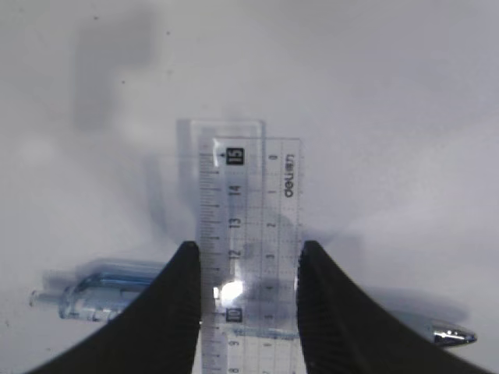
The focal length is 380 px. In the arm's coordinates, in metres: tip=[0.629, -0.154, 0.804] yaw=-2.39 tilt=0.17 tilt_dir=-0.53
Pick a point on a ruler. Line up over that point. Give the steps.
Ruler: pixel (249, 234)
Where the gripper would land: (247, 245)
Error right in the image ≈ 0.001 m
Error up in the image ≈ 0.004 m
Image right, in the arm's axes = (cos(yaw), sin(yaw)) = (cos(-2.39), sin(-2.39)) = (-0.731, -0.683)
Image up, in the arm's axes = (-sin(yaw), cos(yaw)) = (0.683, -0.731)
Move = error right × image right + error up × image up = 0.001 × (-0.731, -0.683) + 0.004 × (0.683, -0.731) = (0.002, -0.004) m
Goal = tip + move = (0.629, -0.154) + (0.002, -0.004) = (0.631, -0.158) m
Length of the move = √(0.002² + (-0.004)²) = 0.004 m
Lined up to begin with (within 0.02 m)? 0.004 < 0.02, so yes
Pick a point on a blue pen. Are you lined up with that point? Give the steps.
Blue pen: pixel (102, 291)
Where the gripper would land: (247, 245)
Error right in the image ≈ -0.052 m
Error up in the image ≈ -0.020 m
Image right, in the arm's axes = (cos(yaw), sin(yaw)) = (cos(-2.39), sin(-2.39)) = (-0.731, -0.683)
Image up, in the arm's axes = (-sin(yaw), cos(yaw)) = (0.683, -0.731)
Move = error right × image right + error up × image up = -0.052 × (-0.731, -0.683) + (-0.020) × (0.683, -0.731) = (0.024, 0.050) m
Goal = tip + move = (0.629, -0.154) + (0.024, 0.050) = (0.653, -0.104) m
Length of the move = √(0.024² + 0.050²) = 0.055 m
Lined up (within 0.02 m)? 0.055 ≥ 0.02, so no
